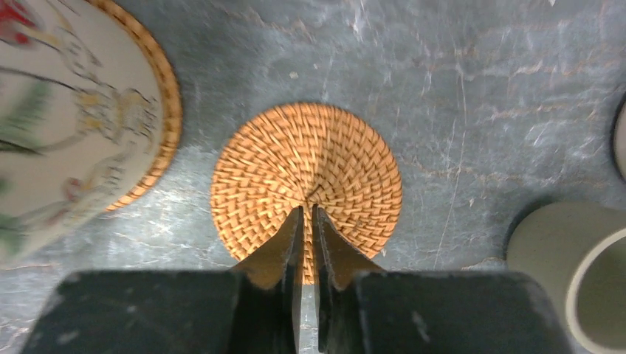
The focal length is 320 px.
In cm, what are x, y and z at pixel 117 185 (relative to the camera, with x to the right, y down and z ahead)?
(-7.5, 0.3, 12.2)

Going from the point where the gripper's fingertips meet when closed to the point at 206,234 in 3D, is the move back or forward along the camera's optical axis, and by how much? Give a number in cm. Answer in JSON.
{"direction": "forward", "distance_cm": 2.3}

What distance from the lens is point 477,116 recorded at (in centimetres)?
17.1

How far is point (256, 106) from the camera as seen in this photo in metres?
0.16

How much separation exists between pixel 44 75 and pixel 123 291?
0.07m

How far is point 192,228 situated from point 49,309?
0.14 m

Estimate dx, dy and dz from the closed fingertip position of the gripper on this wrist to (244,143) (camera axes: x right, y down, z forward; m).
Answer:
(-0.032, -0.034, 0.012)

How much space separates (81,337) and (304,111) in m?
0.14

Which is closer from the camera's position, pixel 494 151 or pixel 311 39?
pixel 311 39

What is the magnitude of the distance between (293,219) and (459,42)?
125 mm

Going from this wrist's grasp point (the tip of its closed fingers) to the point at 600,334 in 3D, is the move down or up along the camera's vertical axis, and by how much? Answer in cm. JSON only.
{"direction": "down", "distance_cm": 5.8}

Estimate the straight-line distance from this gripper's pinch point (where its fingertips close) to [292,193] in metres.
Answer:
0.02

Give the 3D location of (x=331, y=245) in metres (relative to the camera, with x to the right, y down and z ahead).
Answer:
(0.006, 0.021, 0.097)

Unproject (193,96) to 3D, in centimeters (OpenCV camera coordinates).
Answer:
(-5.9, -4.0, 15.7)

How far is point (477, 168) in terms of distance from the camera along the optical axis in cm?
17.7

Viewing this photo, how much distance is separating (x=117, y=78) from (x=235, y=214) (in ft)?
0.27

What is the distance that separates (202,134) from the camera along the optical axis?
16.1cm

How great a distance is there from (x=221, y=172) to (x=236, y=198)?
0.02 meters

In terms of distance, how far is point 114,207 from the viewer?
0.16m

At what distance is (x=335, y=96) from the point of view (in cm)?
16.3

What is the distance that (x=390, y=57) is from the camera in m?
0.16

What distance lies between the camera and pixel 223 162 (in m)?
0.16

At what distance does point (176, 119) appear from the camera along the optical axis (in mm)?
155
